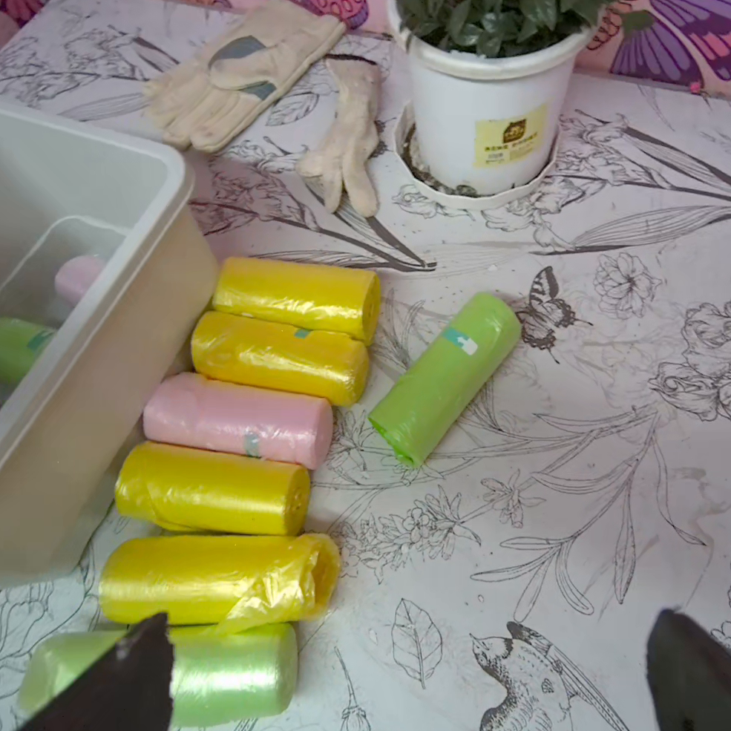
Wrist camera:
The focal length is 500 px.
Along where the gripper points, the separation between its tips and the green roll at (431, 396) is 24.9 cm.
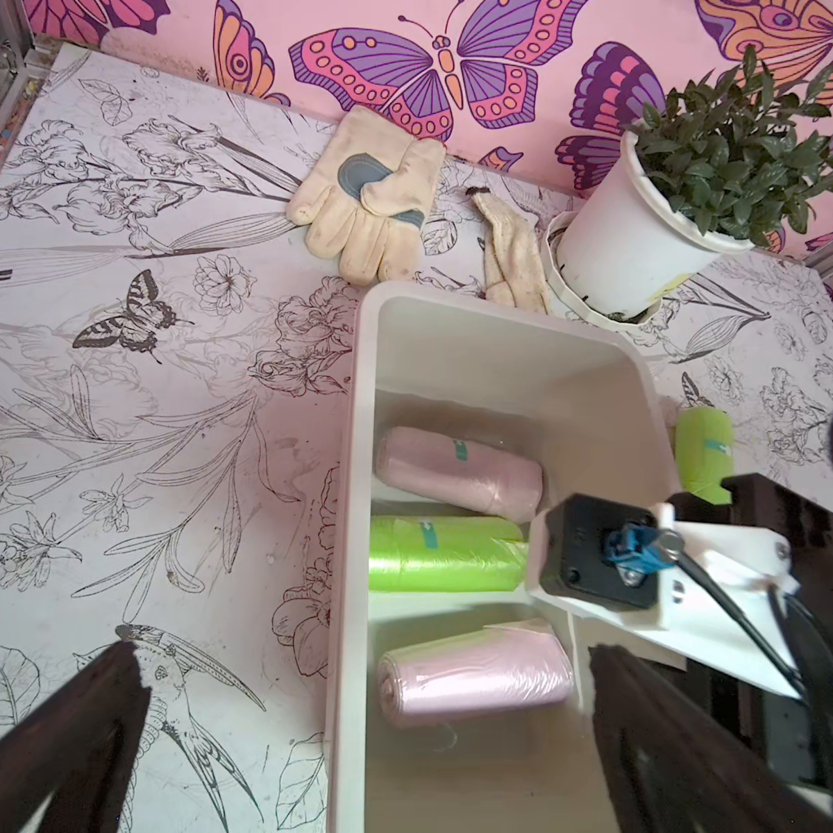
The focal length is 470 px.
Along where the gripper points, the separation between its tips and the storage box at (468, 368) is 26.9 cm.
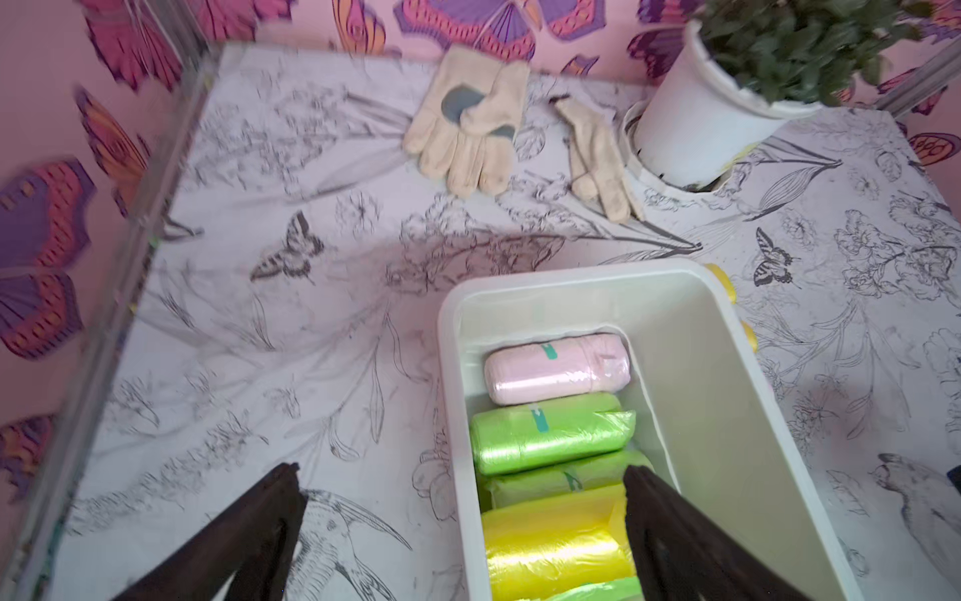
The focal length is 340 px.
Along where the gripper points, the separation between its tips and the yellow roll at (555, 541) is 7.1 cm.
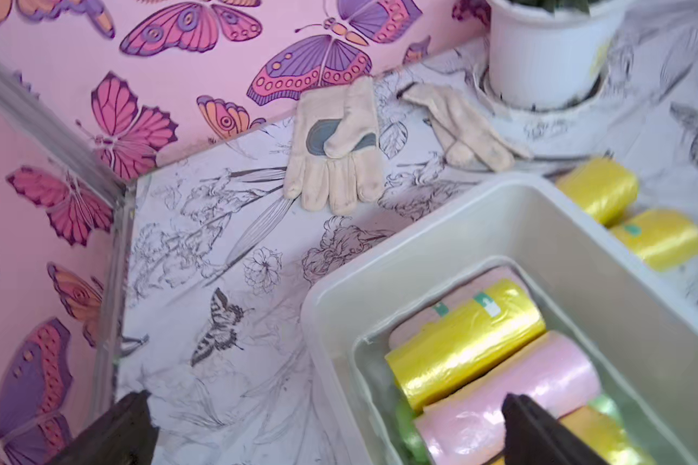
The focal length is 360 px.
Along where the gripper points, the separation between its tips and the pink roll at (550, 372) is 11.7 cm.
